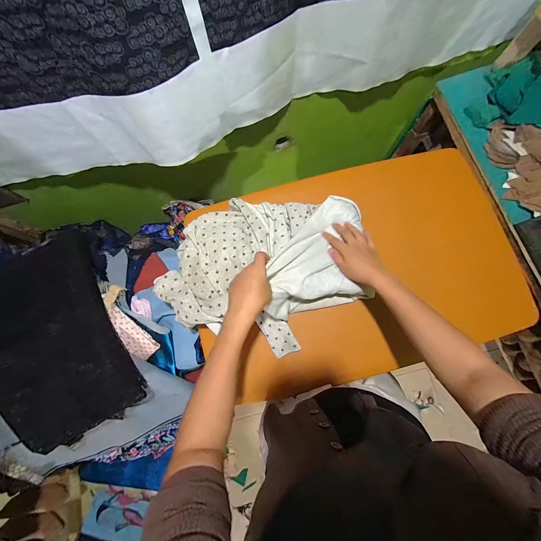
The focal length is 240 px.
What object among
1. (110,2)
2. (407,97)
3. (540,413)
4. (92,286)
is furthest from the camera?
(407,97)

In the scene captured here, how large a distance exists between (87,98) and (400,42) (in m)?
0.798

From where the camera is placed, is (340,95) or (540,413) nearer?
(540,413)

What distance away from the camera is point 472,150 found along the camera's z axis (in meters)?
0.742

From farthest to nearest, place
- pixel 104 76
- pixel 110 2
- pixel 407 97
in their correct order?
1. pixel 407 97
2. pixel 104 76
3. pixel 110 2

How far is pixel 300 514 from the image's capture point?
0.671 feet

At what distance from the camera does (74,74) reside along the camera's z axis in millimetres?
483

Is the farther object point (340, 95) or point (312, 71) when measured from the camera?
point (340, 95)

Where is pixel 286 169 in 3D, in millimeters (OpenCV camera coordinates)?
(70, -456, 1101)

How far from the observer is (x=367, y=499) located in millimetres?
217

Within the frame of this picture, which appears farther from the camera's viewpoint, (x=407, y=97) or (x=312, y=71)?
(x=407, y=97)

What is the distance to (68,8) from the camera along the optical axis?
38.0 centimetres

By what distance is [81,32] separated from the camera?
1.348ft

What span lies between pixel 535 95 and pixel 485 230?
0.541m

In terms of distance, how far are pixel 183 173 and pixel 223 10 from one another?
63.5 cm

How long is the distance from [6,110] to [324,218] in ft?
2.396

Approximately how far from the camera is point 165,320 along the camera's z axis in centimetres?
65.0

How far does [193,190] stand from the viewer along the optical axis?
109.2 centimetres

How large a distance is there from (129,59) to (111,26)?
0.053 m

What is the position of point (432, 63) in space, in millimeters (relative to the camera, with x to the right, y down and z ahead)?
(514, -656, 773)

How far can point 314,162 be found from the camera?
113.4 centimetres

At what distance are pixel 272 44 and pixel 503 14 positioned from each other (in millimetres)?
664

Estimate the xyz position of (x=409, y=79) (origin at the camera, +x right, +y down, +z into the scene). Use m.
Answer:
(0.494, -0.678, 0.865)
